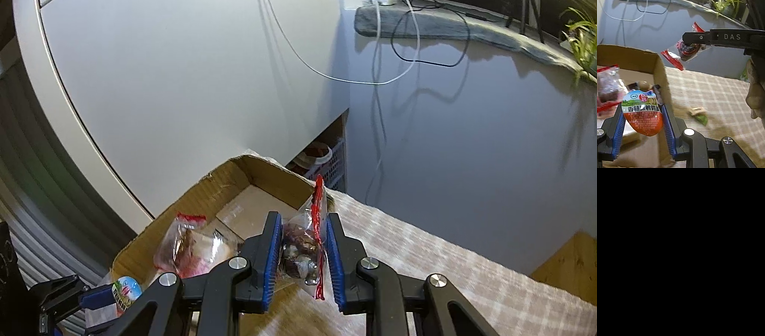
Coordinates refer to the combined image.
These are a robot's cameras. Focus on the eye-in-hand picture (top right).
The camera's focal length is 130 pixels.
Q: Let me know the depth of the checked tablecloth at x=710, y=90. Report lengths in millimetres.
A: 397 mm.
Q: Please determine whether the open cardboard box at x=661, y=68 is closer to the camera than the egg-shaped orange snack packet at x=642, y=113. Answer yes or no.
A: No.
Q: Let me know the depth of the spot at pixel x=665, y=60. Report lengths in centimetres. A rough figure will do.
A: 86 cm.
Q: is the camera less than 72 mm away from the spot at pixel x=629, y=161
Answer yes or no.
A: No.
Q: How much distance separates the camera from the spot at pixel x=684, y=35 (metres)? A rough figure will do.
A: 0.21 m.
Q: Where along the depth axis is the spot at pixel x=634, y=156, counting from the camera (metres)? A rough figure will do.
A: 0.17 m.
